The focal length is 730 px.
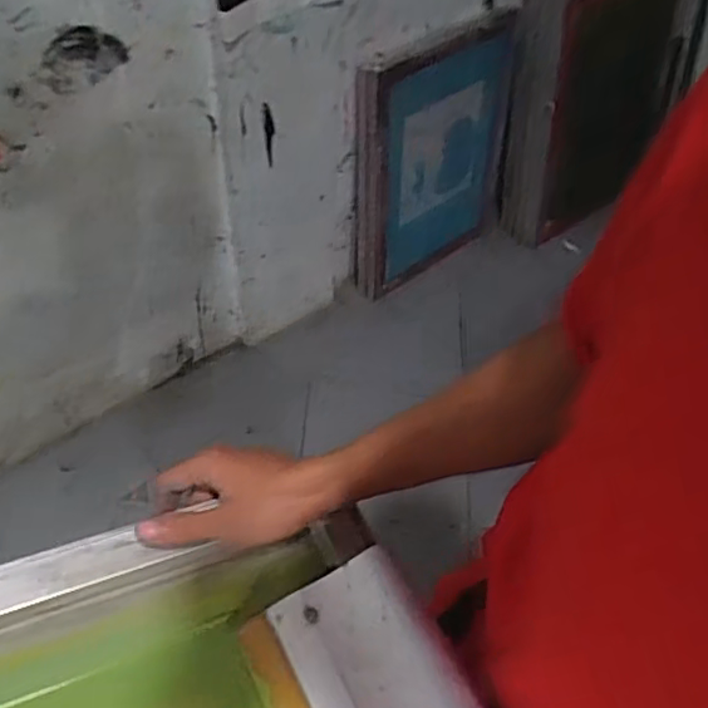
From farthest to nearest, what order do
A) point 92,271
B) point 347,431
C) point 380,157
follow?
point 347,431 > point 380,157 > point 92,271

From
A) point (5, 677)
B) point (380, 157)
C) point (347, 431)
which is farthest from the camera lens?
point (347, 431)

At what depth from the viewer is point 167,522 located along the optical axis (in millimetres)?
487

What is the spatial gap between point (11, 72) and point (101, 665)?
0.98 metres

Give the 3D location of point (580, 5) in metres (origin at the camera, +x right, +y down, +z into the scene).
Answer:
(0.527, -0.811, 1.736)

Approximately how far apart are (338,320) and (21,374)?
0.82 metres

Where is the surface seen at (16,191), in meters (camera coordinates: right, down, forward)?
(-0.591, -0.285, 1.268)

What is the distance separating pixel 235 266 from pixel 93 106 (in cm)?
55.8

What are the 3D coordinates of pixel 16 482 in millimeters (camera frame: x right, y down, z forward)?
(-818, 312, 1734)

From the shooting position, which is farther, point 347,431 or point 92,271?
point 347,431

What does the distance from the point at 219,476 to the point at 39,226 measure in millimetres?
1030

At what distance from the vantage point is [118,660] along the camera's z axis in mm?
473

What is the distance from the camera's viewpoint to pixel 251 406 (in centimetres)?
204.3

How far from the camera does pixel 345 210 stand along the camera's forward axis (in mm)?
1824

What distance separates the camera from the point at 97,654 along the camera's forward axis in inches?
18.66

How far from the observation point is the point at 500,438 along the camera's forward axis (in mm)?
523

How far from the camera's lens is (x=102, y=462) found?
186.6cm

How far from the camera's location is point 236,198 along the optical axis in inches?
63.40

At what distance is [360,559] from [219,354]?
144.3 centimetres

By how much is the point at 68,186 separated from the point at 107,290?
28.6 cm

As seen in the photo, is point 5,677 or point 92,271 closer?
point 5,677

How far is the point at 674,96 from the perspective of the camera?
216.3 centimetres

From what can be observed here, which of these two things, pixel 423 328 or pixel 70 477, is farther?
pixel 423 328
